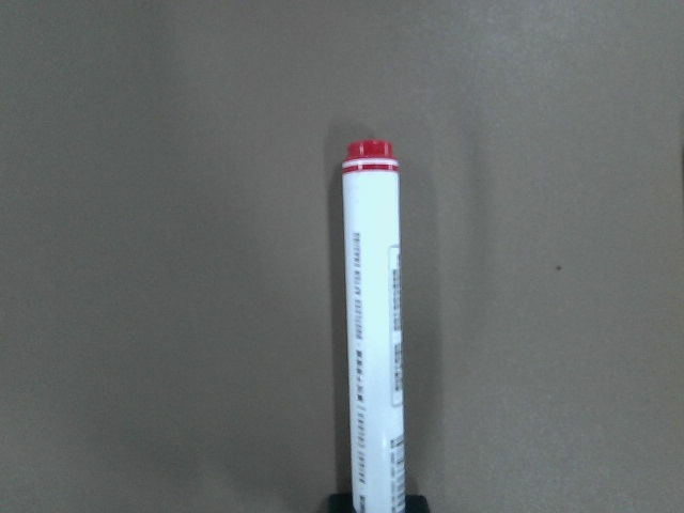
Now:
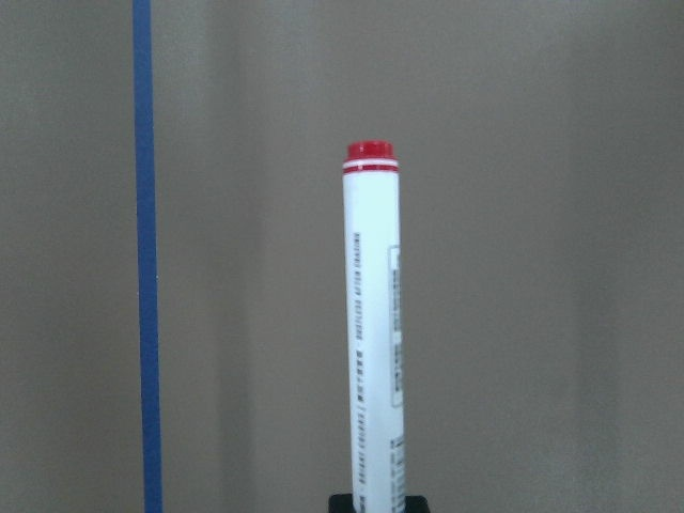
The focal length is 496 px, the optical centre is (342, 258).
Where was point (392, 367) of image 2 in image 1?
moved
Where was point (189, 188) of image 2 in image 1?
out of view
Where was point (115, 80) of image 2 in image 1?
out of view
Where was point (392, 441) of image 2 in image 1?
moved
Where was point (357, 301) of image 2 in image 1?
moved
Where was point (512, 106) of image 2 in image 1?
out of view
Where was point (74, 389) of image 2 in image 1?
out of view
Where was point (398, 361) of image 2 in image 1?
moved
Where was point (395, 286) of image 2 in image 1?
moved
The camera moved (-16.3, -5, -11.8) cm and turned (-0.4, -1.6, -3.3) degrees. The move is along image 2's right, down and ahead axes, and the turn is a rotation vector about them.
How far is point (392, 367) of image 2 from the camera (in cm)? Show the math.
In image 1: it moved, so can't triangulate
Depth ~ 11.7 cm
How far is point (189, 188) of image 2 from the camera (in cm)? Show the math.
In image 1: out of view, so can't triangulate
Depth ~ 26.8 cm
